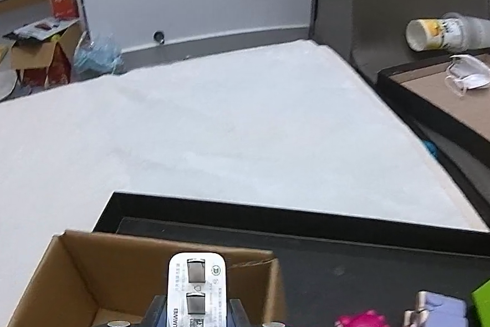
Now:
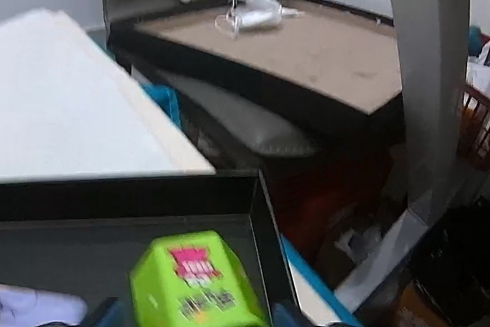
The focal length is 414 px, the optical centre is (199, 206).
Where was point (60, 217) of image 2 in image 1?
[412, 246]
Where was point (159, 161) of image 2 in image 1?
[453, 212]
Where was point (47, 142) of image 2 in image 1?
[376, 183]
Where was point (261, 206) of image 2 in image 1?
out of view
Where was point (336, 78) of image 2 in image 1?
out of view
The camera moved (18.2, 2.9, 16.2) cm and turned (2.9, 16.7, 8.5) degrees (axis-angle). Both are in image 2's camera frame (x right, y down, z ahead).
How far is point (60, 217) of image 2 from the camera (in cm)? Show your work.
Same point in image 1: (412, 246)
Lens distortion: too large to triangulate
Estimated depth: about 24.0 cm
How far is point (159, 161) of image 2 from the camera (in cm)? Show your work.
Same point in image 1: (453, 212)
Lens distortion: too large to triangulate
Estimated depth: about 29.2 cm
